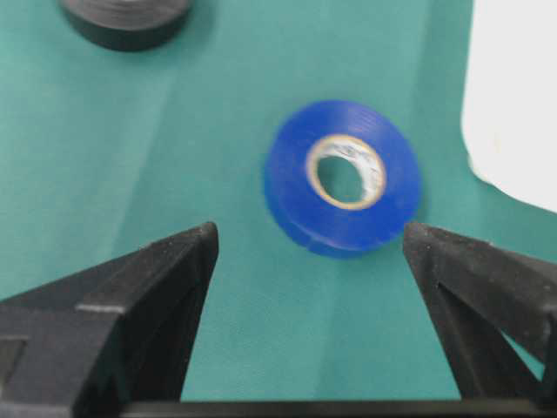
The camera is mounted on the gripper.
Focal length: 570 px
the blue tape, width About 75 mm.
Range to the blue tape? It's about 254 mm away.
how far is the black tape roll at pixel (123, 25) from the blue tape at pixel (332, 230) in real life Approximately 136 mm.
